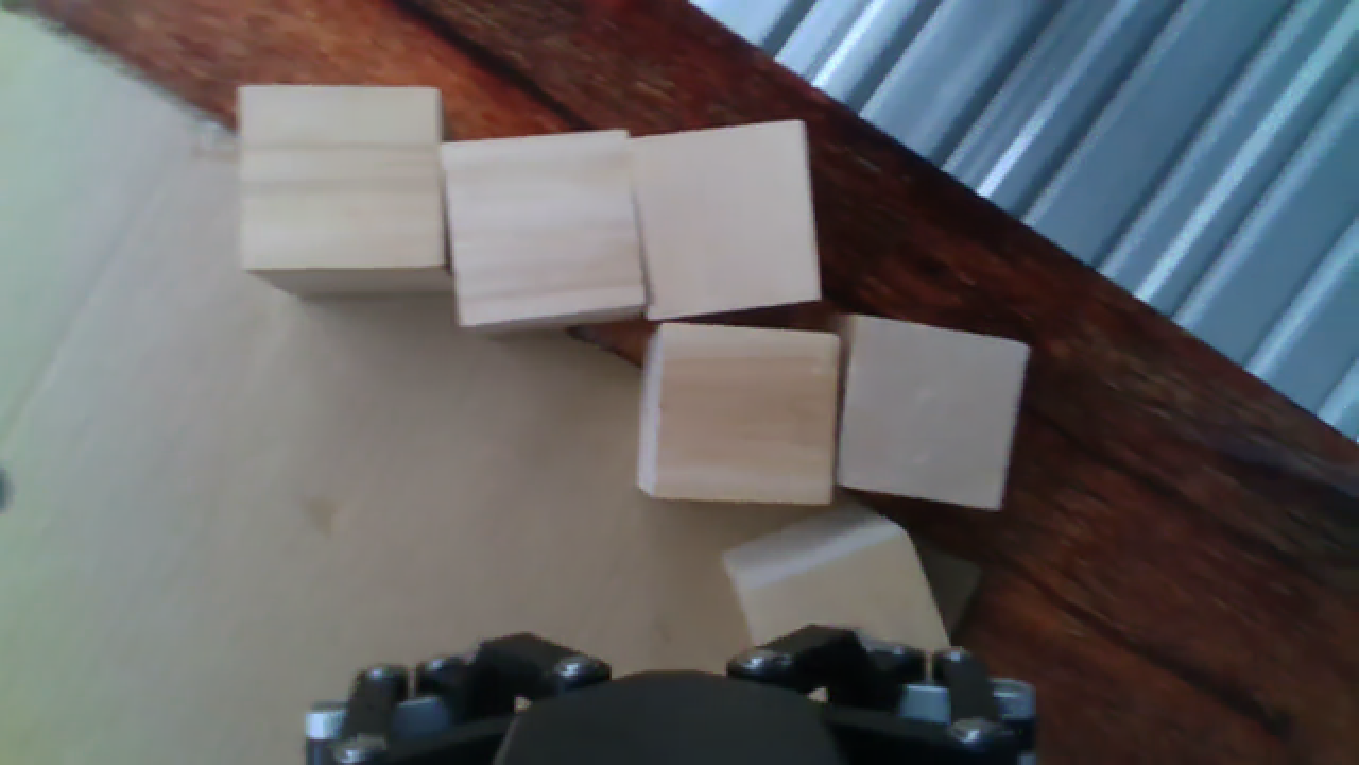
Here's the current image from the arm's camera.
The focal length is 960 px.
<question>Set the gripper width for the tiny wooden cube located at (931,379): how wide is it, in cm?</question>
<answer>6.0 cm</answer>
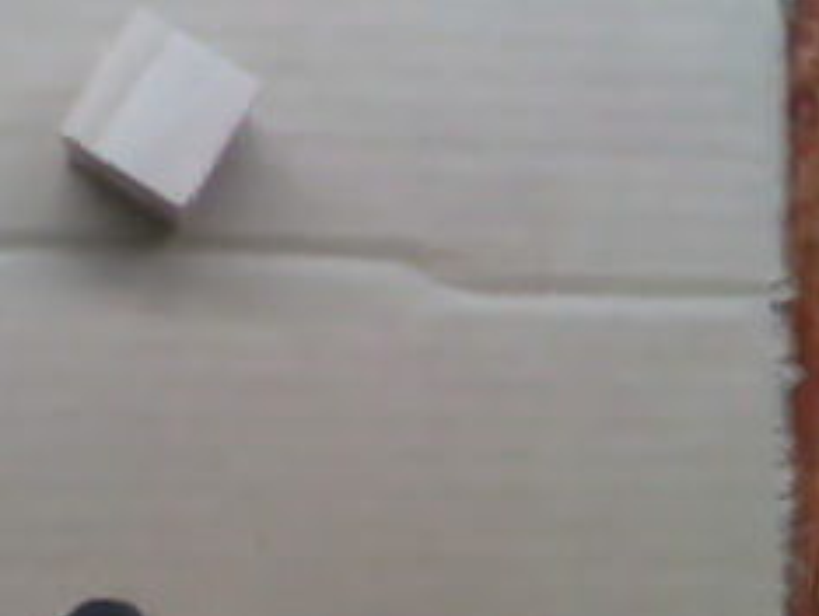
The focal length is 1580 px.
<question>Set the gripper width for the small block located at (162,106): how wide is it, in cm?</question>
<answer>3.0 cm</answer>
